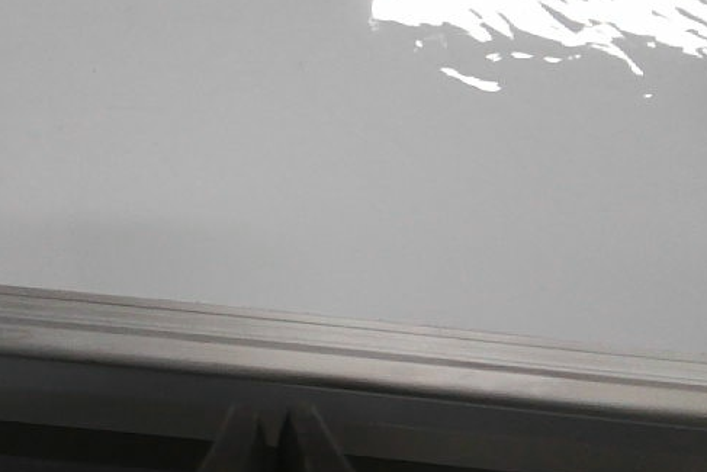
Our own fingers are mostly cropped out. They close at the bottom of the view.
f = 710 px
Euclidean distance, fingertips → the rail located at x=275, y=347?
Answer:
8.6 cm
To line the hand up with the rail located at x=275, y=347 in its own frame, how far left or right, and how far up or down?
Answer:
0.1 cm right, then 2.4 cm down
